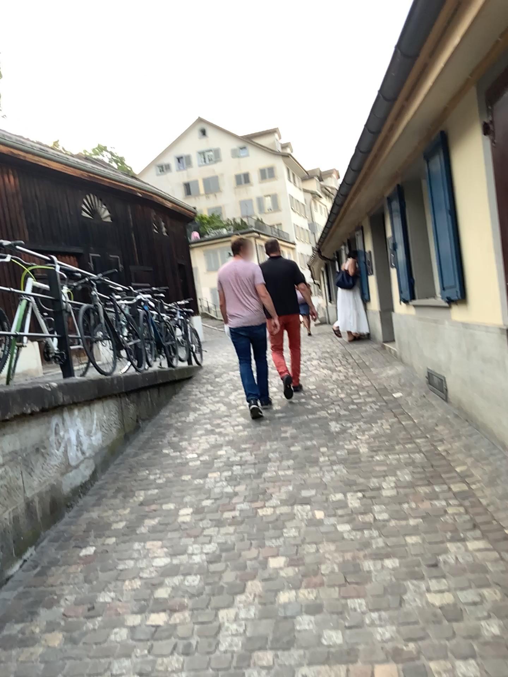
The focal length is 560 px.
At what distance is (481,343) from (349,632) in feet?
7.54

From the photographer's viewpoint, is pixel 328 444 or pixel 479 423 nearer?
pixel 479 423

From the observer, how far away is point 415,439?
4.41 metres

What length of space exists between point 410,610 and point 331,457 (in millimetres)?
1982

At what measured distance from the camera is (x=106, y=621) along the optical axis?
2.55 m

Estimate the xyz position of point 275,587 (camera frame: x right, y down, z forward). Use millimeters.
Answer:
(95, 1175, 2645)

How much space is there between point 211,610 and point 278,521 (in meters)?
0.89

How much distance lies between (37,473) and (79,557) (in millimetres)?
649

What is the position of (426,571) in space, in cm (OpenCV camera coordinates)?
(79, 108, 260)

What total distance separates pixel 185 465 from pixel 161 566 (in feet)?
5.21

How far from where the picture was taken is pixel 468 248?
13.0 feet

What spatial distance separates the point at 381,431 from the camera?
475 centimetres

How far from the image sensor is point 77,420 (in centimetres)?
427

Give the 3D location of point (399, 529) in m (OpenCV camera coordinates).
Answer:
(0.78, 1.03, 3.03)

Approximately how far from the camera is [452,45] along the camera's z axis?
2.99 meters

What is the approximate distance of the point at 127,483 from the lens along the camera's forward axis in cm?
429

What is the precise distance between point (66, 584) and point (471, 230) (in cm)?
331

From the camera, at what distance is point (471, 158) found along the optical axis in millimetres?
3658

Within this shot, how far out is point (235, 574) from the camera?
2809 mm
